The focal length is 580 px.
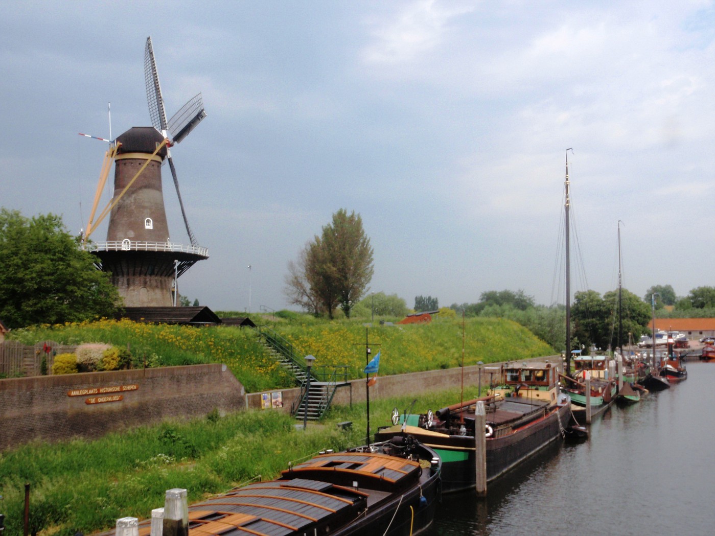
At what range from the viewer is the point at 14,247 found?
28695mm

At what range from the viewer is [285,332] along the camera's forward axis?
115ft

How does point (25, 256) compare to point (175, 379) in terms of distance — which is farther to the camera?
point (25, 256)

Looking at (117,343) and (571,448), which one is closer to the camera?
(117,343)

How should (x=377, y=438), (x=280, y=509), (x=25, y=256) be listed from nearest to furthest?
(x=280, y=509)
(x=377, y=438)
(x=25, y=256)

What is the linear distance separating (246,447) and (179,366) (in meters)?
5.05

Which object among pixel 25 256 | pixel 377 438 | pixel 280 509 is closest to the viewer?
pixel 280 509

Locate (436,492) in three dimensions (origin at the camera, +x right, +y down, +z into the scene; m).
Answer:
(2.40, 6.87, 17.70)

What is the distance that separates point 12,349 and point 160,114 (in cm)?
3235

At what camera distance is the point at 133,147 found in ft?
132

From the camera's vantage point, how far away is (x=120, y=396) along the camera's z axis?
20.3 metres

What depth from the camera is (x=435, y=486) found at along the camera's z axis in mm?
17500

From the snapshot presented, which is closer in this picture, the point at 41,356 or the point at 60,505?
the point at 60,505

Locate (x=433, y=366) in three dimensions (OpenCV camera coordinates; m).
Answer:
(5.34, 6.93, 40.69)

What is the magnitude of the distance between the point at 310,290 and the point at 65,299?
36.4 meters

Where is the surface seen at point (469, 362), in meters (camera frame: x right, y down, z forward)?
(8.99, 7.57, 46.38)

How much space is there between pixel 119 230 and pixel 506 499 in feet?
99.1

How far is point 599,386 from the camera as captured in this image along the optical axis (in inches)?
1747

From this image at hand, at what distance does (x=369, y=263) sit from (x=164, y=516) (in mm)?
50706

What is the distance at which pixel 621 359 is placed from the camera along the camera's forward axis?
1996 inches

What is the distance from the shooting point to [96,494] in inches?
583

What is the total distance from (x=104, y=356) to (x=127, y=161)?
76.6 feet

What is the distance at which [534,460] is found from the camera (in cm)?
2694
